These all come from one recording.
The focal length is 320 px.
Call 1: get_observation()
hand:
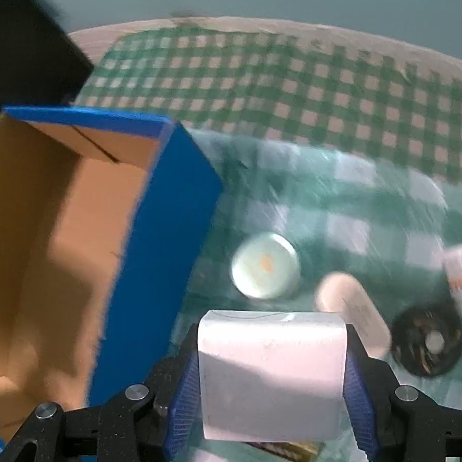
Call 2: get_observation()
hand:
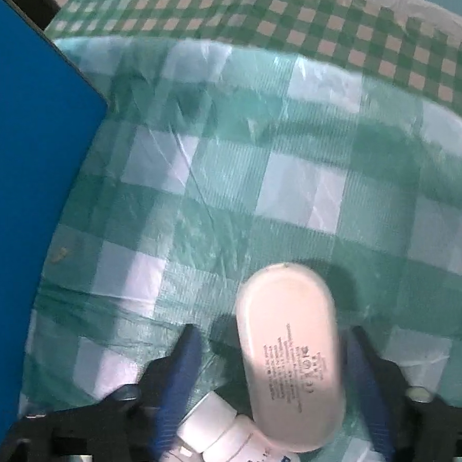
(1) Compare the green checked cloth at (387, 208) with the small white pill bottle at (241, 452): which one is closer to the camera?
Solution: The small white pill bottle
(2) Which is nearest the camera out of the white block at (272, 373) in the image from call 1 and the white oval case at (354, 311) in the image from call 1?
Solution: The white block
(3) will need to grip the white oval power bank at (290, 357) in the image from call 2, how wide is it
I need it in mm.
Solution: 34 millimetres
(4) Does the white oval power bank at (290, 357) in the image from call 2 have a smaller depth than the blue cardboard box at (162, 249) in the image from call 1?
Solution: Yes
